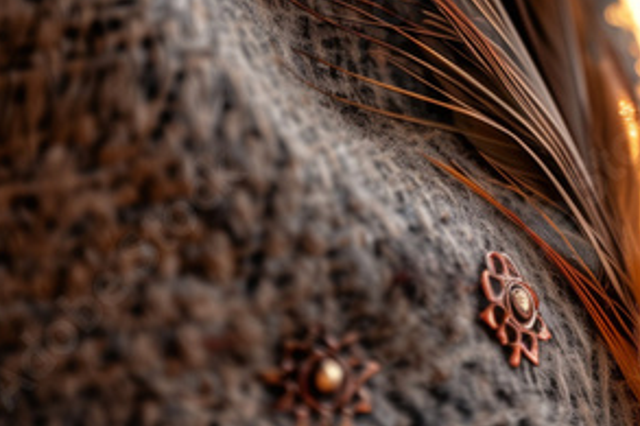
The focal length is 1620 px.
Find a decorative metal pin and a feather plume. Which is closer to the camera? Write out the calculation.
Decorative metal pin: pixel (512, 309), depth ≈ 20.9 cm
Feather plume: pixel (542, 71), depth ≈ 25.6 cm
Comparison: 20.9 < 25.6
Closer to the camera: decorative metal pin
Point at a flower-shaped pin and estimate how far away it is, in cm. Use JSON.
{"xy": [322, 383], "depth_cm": 19.1}
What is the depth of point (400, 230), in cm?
20.2
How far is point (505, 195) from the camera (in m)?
0.233
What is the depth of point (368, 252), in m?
0.197
